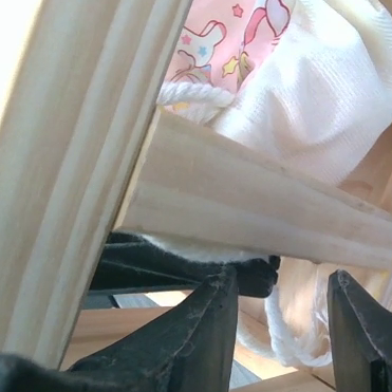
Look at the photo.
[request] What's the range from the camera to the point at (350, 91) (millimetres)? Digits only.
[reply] 145
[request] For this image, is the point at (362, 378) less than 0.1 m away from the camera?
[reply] Yes
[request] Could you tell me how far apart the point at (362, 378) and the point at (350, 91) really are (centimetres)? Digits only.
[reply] 10.0
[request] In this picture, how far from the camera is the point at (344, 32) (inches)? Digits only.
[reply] 5.5
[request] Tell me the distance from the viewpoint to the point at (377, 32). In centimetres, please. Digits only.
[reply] 14.3
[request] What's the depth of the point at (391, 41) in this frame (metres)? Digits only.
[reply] 0.146
